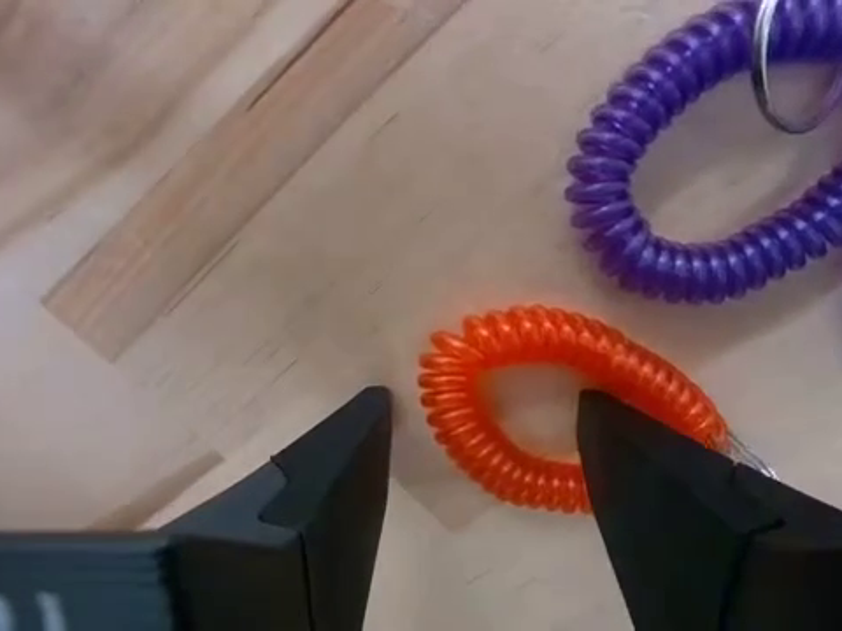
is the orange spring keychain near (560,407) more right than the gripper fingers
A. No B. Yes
B.
